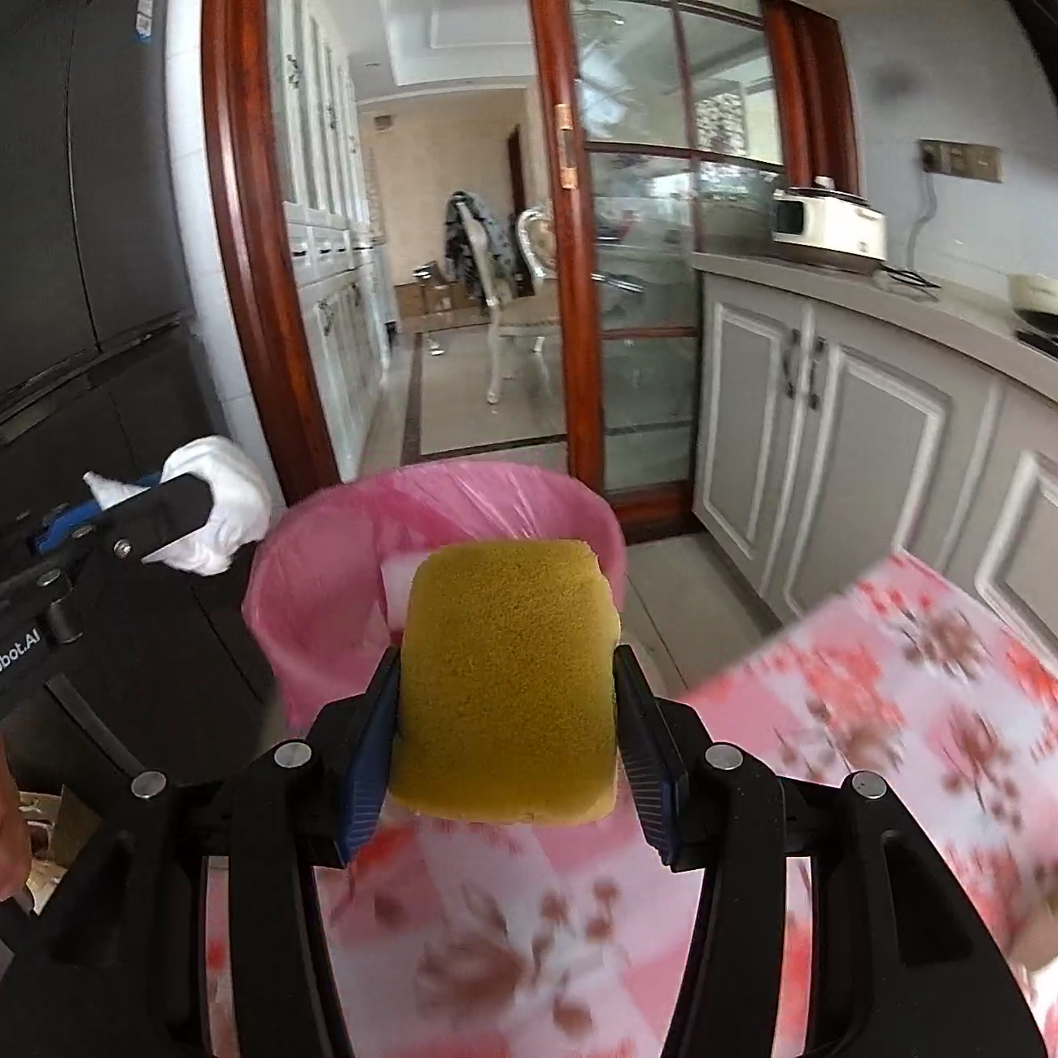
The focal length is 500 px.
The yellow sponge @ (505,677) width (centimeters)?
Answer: Approximately 4.5 cm.
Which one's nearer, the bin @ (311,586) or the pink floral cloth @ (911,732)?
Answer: The closer one is the pink floral cloth.
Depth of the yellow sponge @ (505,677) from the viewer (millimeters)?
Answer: Roughly 101 mm.
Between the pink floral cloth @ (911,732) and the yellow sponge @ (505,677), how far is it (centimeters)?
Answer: Around 28.8 cm.
